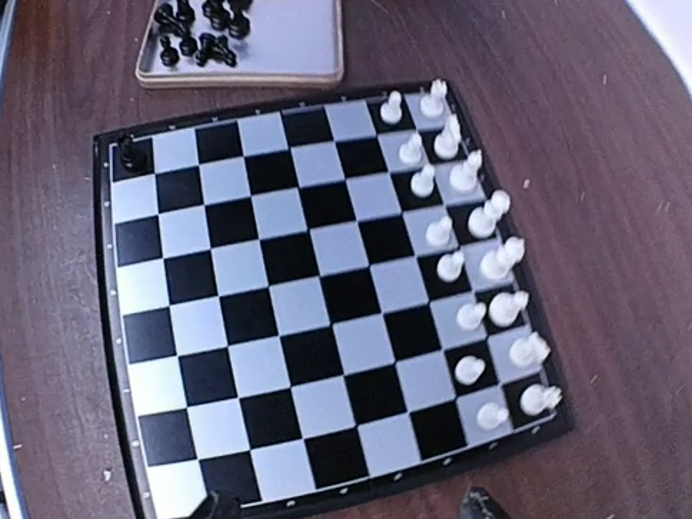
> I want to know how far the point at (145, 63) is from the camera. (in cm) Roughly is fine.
About 36 cm.
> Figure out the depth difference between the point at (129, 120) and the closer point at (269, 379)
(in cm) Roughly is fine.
About 7 cm.
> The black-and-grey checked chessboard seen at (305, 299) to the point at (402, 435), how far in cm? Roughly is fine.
About 10 cm.
